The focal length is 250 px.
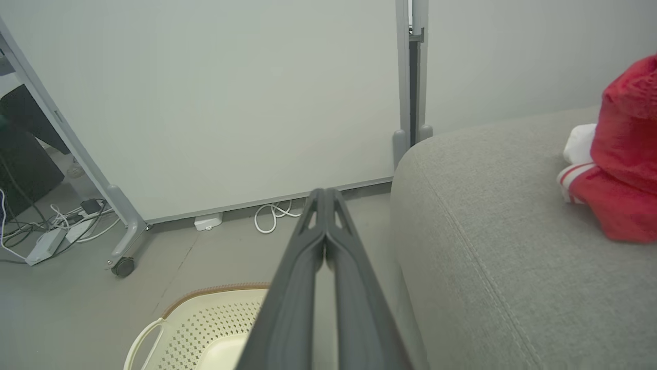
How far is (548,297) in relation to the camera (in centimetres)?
18.8

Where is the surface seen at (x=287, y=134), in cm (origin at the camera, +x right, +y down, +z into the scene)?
(-11.7, -14.4, 74.2)

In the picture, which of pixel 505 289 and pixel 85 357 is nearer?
pixel 505 289

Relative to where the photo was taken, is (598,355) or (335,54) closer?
(598,355)

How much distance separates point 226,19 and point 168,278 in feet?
2.426

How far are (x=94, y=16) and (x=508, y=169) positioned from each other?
0.906m

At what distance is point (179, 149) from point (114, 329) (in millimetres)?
518

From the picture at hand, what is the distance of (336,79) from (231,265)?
0.612 m

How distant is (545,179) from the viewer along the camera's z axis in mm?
276

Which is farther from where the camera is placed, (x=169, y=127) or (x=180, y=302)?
(x=169, y=127)

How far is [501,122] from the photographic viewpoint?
1.452ft

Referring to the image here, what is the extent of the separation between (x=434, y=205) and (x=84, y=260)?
1226 mm

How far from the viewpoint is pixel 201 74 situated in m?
0.646

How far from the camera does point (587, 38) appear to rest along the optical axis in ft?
2.019

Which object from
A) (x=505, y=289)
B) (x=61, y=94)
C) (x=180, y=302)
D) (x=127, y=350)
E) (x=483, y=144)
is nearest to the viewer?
(x=505, y=289)

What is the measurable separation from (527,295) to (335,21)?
63.5cm

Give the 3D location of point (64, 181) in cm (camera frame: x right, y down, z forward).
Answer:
(-181.6, -1.4, 166.2)

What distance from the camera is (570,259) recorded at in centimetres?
20.0

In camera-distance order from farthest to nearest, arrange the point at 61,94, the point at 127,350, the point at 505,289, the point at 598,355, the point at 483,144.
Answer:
1. the point at 61,94
2. the point at 127,350
3. the point at 483,144
4. the point at 505,289
5. the point at 598,355

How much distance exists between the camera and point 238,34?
59.9 centimetres

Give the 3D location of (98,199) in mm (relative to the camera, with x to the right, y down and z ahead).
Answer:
(-1126, 81, 1200)

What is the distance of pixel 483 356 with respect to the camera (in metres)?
0.202

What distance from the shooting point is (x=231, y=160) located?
0.781 m
